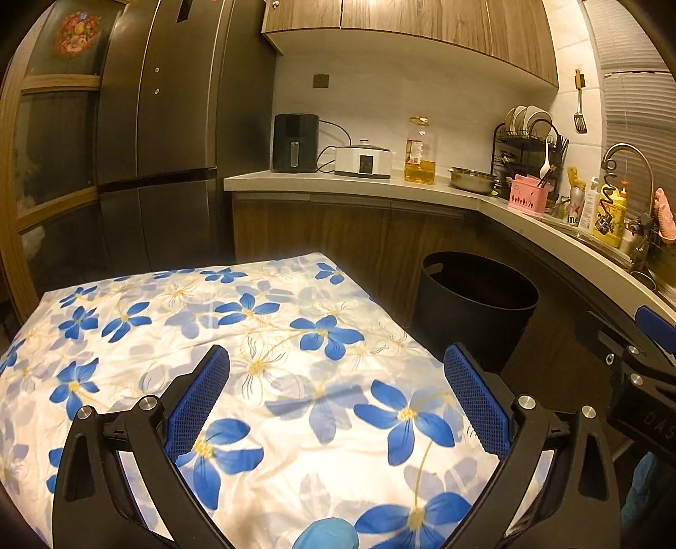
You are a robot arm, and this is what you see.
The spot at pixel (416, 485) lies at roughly 16.7 centimeters from the camera.
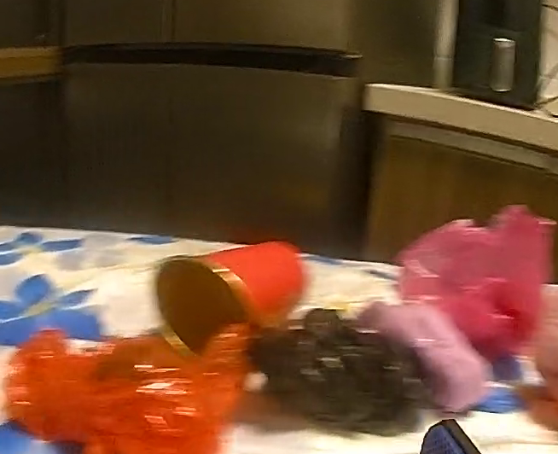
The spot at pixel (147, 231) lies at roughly 111.4 centimeters from the camera.
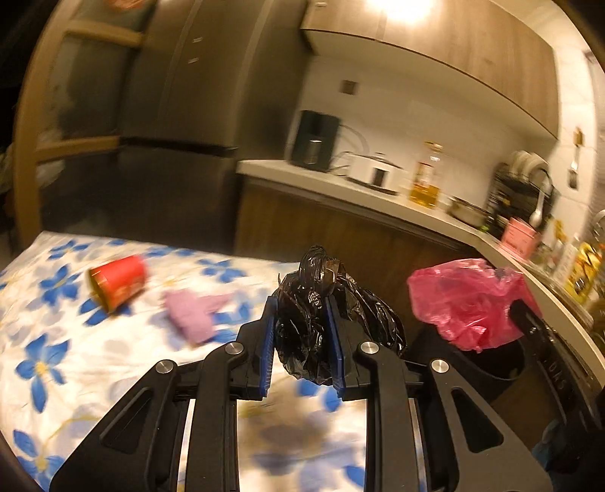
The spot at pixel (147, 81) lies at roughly 67.1 centimeters from the camera.
